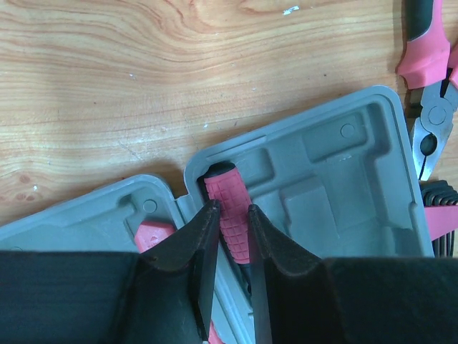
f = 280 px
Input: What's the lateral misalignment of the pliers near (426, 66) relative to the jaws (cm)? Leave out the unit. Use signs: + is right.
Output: +10
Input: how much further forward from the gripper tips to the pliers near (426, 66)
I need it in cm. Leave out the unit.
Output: 6
